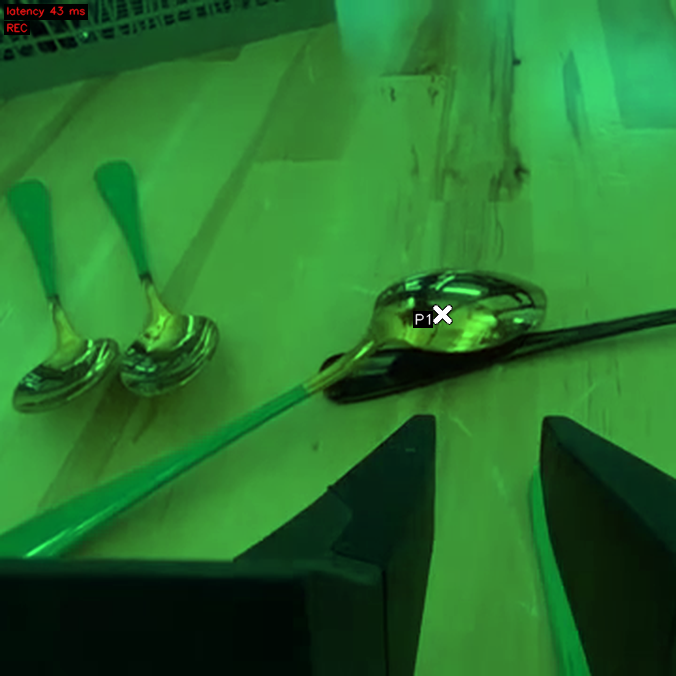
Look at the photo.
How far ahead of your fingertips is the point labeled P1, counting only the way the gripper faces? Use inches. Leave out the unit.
3.6
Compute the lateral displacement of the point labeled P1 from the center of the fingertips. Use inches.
left 0.1
